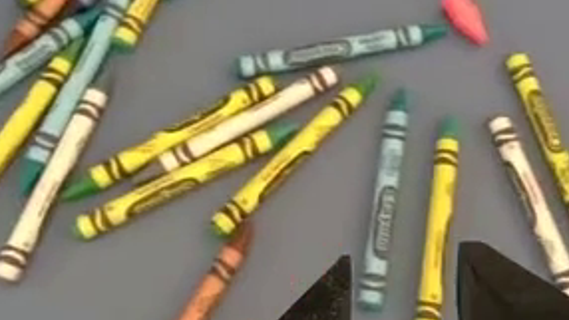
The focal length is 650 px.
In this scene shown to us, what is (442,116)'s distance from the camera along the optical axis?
0.868 ft

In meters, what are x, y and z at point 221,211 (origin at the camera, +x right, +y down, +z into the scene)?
(-0.023, 0.019, 0.242)

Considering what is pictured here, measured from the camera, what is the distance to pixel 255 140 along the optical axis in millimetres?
251

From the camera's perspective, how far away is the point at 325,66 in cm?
26.7

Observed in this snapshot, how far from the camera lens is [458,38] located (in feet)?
0.909

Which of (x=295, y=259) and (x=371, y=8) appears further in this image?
(x=371, y=8)

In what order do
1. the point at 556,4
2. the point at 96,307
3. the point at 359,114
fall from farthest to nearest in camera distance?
the point at 556,4 > the point at 359,114 > the point at 96,307

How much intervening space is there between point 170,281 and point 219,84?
81 millimetres

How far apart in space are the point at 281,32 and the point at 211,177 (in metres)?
0.070

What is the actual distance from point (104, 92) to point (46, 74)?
0.023 m

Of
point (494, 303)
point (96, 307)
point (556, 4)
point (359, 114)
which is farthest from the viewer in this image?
point (556, 4)

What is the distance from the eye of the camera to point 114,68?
0.266 metres

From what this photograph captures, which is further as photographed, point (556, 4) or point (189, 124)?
point (556, 4)

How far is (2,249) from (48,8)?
0.098 meters

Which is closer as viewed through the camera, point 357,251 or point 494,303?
point 494,303

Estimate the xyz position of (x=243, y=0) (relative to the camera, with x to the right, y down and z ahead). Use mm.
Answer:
(-17, -68, 279)

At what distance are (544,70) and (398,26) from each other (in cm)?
6.6

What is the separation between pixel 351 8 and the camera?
0.917 feet

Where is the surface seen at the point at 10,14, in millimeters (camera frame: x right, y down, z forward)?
(-112, -60, 273)

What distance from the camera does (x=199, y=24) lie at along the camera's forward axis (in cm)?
27.4

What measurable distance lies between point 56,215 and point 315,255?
3.84 inches

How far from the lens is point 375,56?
0.273 metres

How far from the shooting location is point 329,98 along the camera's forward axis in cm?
26.5
